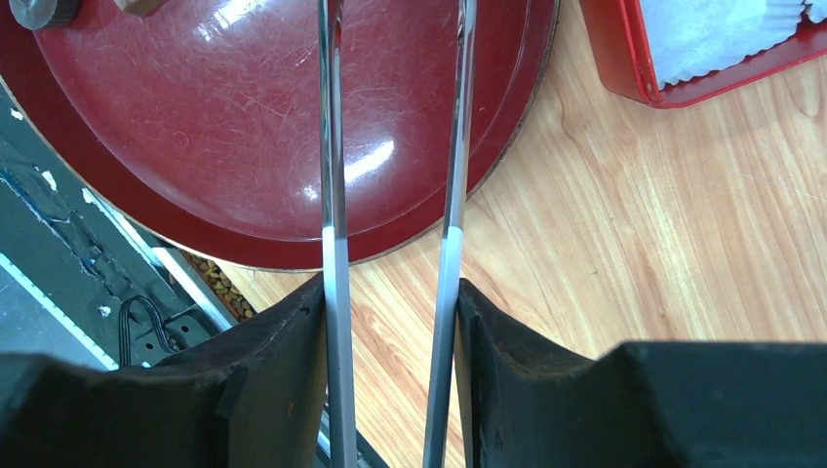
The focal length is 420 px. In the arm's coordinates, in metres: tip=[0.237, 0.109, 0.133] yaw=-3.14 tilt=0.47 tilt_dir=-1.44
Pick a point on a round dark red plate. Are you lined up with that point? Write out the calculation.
Round dark red plate: pixel (168, 97)
Going straight down, the gripper lands at: (414, 185)
Offset right in the image ≈ -0.147 m
Offset up in the image ≈ 0.053 m
Image right, in the arm's axes = (cos(yaw), sin(yaw)) = (cos(-3.14), sin(-3.14)) = (-1.000, -0.002)
Image up, in the arm's axes = (-sin(yaw), cos(yaw)) = (0.002, -1.000)
Move = offset right × image right + offset up × image up = -0.147 × (-1.000, -0.002) + 0.053 × (0.002, -1.000) = (0.147, -0.053) m
New position = tip + move = (0.237, 0.109) + (0.147, -0.053) = (0.384, 0.056) m
Distance to move = √(0.147² + (-0.053)²) = 0.156 m
Lined up (within 0.02 m)? 0.156 ≥ 0.02, so no
